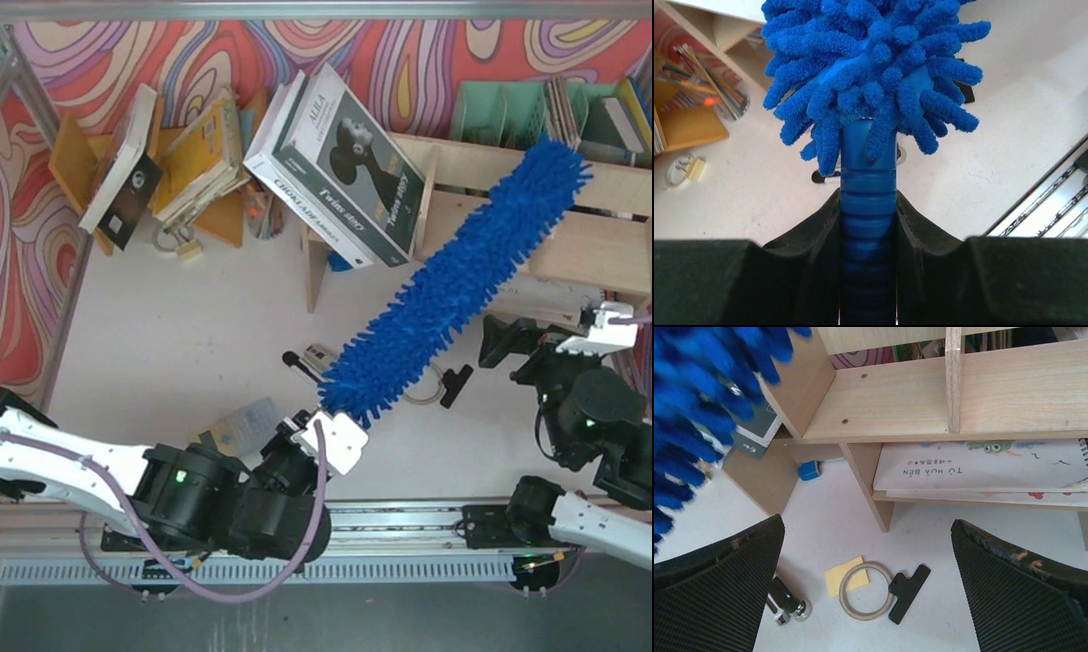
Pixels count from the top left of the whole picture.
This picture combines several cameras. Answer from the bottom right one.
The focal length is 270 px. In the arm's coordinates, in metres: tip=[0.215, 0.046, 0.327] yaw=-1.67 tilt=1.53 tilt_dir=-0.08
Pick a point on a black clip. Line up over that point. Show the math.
Black clip: pixel (908, 591)
Where the gripper would land: (925, 631)
Gap right in the image ≈ -0.020 m
Gap up in the image ≈ 0.057 m
Image right, in the arm's axes = (cos(yaw), sin(yaw)) = (cos(-1.67), sin(-1.67)) = (-0.099, -0.995)
Image up, in the arm's axes = (-sin(yaw), cos(yaw)) = (0.995, -0.099)
Move = gap right × image right + gap up × image up = -0.020 × (-0.099, -0.995) + 0.057 × (0.995, -0.099) = (0.059, 0.014) m
New position = tip + move = (0.215, 0.046) + (0.059, 0.014) = (0.274, 0.060) m
Distance to move = √(0.059² + 0.014²) = 0.061 m
Already lined up (within 0.02 m)? 0.061 ≥ 0.02, so no
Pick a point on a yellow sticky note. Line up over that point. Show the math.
Yellow sticky note: pixel (834, 578)
Where the gripper would land: (925, 631)
Gap right in the image ≈ -0.152 m
Gap up in the image ≈ 0.090 m
Image right, in the arm's axes = (cos(yaw), sin(yaw)) = (cos(-1.67), sin(-1.67)) = (-0.099, -0.995)
Image up, in the arm's axes = (-sin(yaw), cos(yaw)) = (0.995, -0.099)
Move = gap right × image right + gap up × image up = -0.152 × (-0.099, -0.995) + 0.090 × (0.995, -0.099) = (0.105, 0.142) m
New position = tip + move = (0.215, 0.046) + (0.105, 0.142) = (0.320, 0.188) m
Distance to move = √(0.105² + 0.142²) = 0.177 m
Already lined up (within 0.02 m)? 0.177 ≥ 0.02, so no
